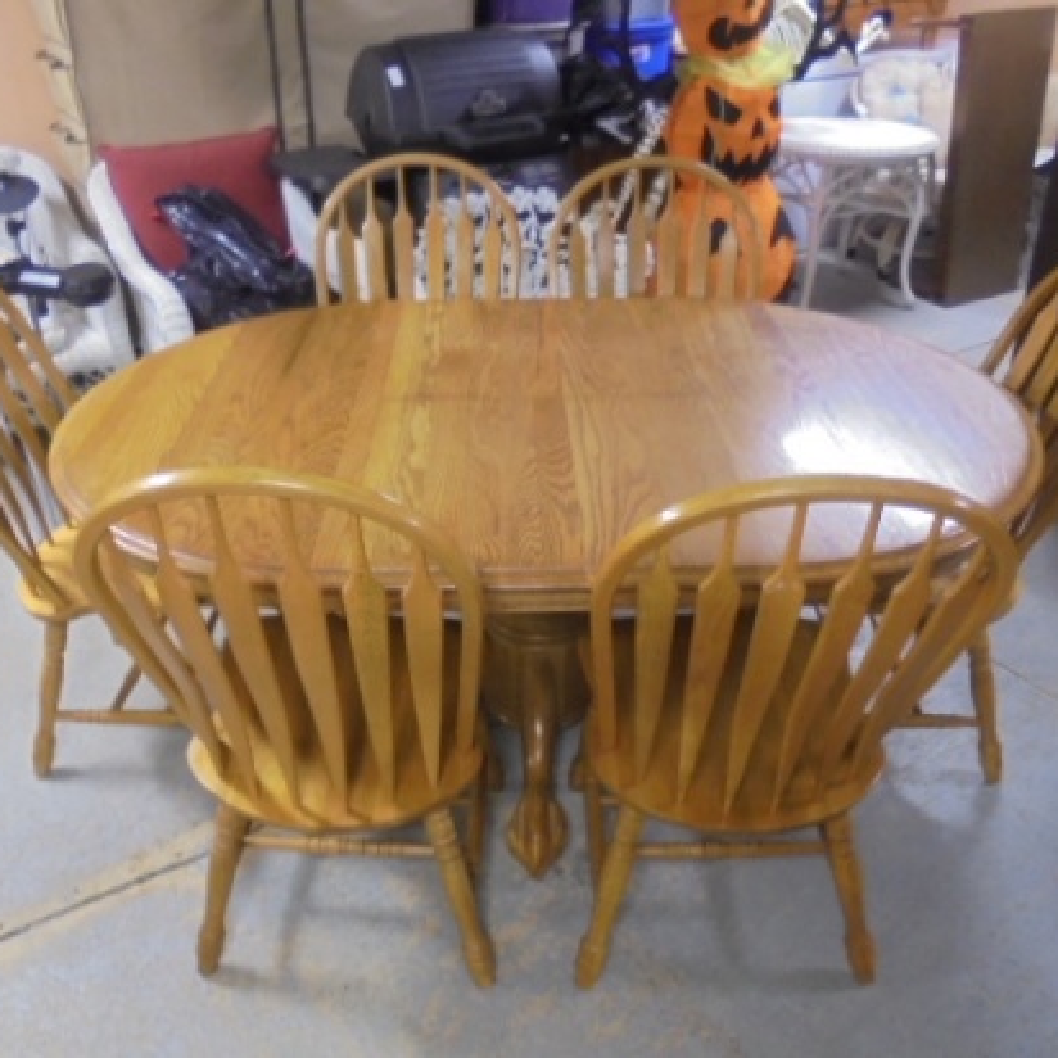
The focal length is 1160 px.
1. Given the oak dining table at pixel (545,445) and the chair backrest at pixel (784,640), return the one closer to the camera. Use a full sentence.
Comparing the oak dining table at pixel (545,445) and the chair backrest at pixel (784,640), the smaller distance from the camera belongs to the chair backrest.
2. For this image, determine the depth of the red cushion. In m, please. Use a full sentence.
The estimated depth of the red cushion from the camera is 3.3 m.
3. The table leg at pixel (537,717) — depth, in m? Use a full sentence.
The camera depth at the table leg at pixel (537,717) is 2.1 m.
